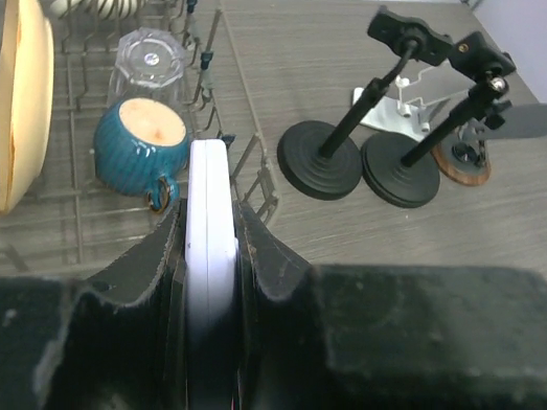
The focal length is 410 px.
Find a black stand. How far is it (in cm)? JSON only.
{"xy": [317, 154], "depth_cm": 50.9}
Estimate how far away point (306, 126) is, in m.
0.534
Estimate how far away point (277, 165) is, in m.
0.512
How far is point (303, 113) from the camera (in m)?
0.565
